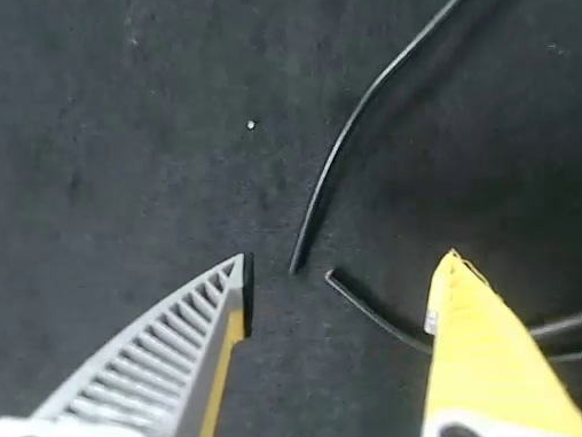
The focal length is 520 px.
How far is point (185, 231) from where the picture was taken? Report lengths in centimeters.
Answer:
18.0 centimeters
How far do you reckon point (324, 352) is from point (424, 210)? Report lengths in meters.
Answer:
0.056 meters
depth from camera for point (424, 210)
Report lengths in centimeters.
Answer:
15.6 centimeters
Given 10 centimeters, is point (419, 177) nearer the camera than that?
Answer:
no
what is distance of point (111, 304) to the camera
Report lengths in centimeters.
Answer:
19.2 centimeters
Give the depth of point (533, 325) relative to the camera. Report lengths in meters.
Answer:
0.152 meters
